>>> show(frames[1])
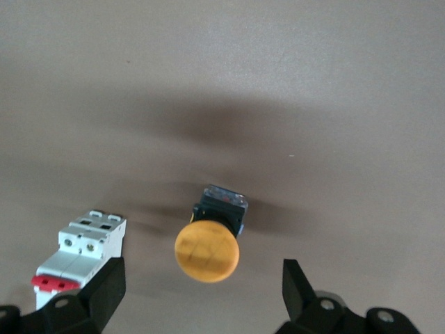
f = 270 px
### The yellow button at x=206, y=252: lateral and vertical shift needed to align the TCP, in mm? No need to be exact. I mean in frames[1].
1 mm to the right, 12 mm up

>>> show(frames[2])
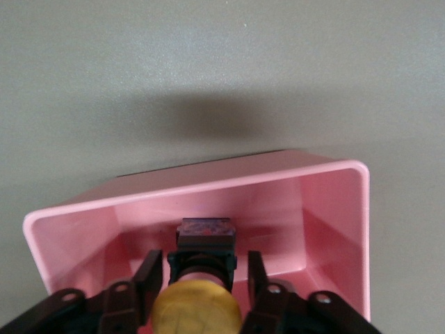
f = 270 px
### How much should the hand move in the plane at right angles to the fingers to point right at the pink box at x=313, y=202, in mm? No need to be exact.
69 mm to the right, 36 mm up

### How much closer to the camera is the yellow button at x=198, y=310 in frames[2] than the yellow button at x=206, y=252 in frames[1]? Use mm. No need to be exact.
49 mm

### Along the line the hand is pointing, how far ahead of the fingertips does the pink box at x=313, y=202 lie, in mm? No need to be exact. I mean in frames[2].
14 mm

